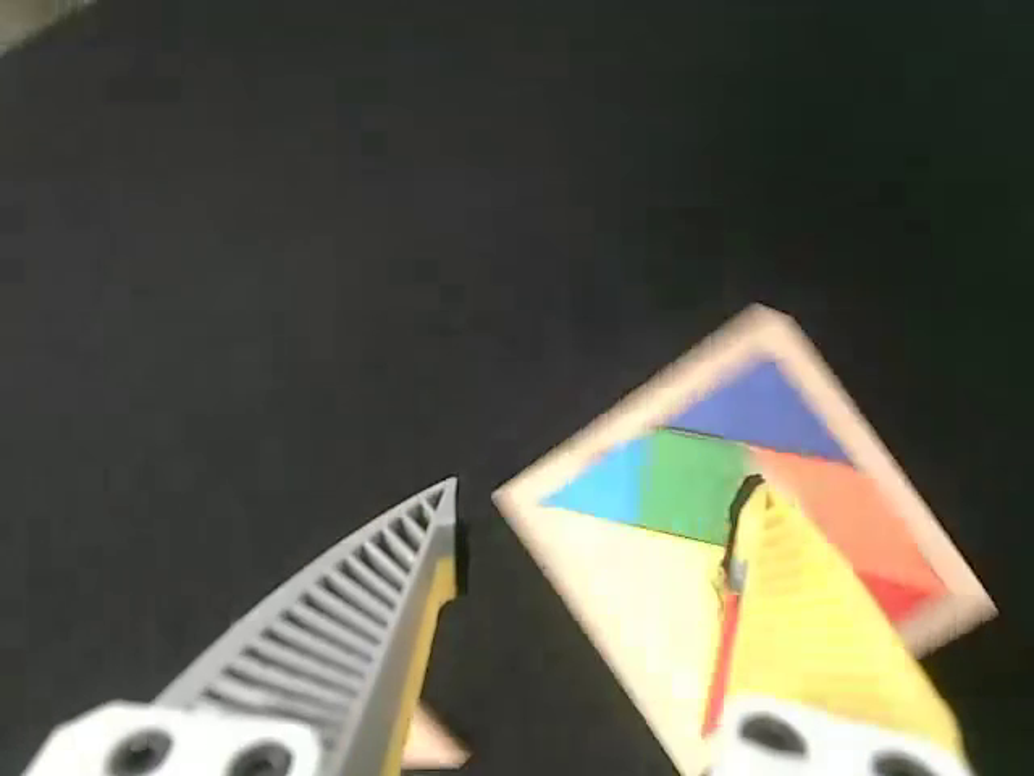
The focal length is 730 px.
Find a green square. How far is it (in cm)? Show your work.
Location: (695, 472)
Opposite edges: (681, 534), (703, 436)
Size in pixels = √((703 - 681)² + (534 - 436)²) = 100 px
Actual size ≈ 3.6 cm
Distance from the camera = focal length × actual size / size in pixels = 730 × 3.6 / 100 = 26.3 cm
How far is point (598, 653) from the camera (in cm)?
26.9
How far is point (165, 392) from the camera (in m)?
0.286
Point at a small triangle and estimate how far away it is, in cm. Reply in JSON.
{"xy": [605, 489], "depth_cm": 26.7}
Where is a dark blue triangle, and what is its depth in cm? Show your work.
Location: (755, 408)
Opposite edges: (758, 446), (776, 364)
Size in pixels = √((776 - 758)² + (446 - 364)²) = 84 px
Actual size ≈ 3.0 cm
Distance from the camera = focal length × actual size / size in pixels = 730 × 3.0 / 84 = 26.1 cm
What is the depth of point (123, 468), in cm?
28.7
